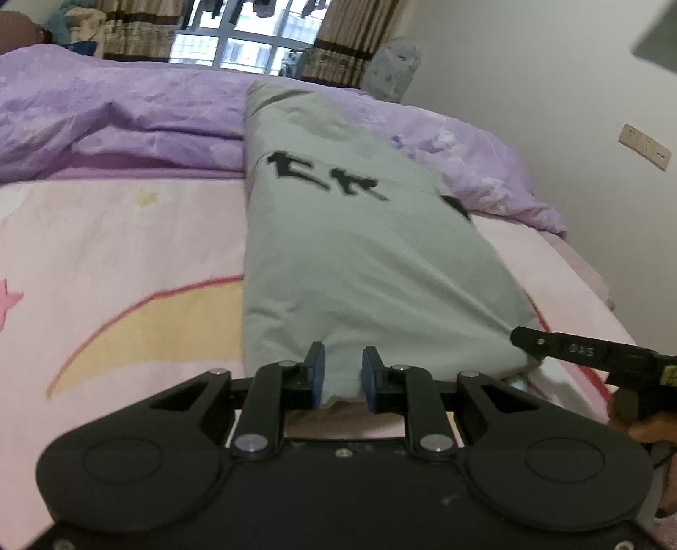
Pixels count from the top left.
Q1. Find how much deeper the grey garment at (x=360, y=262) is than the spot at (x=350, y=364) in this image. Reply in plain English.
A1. Roughly 5.4 cm farther from the camera.

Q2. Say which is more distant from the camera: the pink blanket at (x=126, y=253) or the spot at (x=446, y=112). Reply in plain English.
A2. The spot at (x=446, y=112), by depth.

